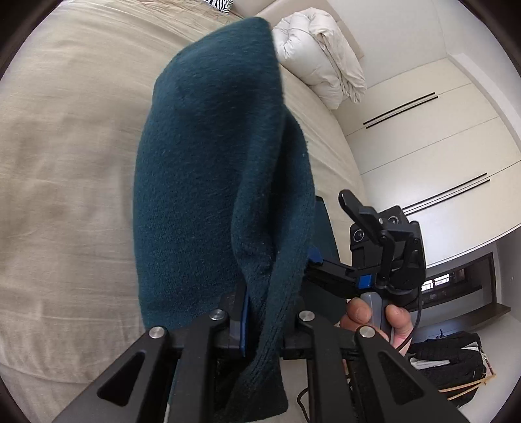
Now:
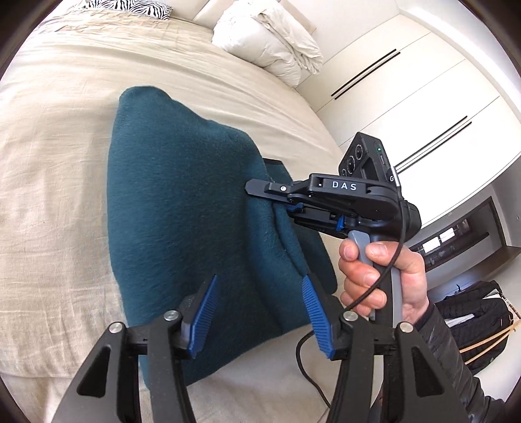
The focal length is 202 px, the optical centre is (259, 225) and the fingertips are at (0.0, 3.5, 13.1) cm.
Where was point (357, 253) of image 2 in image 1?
[369, 317]
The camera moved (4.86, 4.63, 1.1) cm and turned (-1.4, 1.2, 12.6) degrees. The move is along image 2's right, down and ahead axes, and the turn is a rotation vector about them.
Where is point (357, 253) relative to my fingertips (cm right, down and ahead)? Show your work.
Same point in image 1: (369, 317)
Lens distortion: too large to triangulate
Depth by eye: about 15.1 cm
Right of the camera: about 8.1 cm
Down from the camera: about 2.4 cm
From the fingertips = (right, down, depth) - fingertips = (8.1, 2.4, 15.1) - (0.0, 3.5, 13.1) = (8.1, -1.1, 2.0) cm
Between the fingers? no
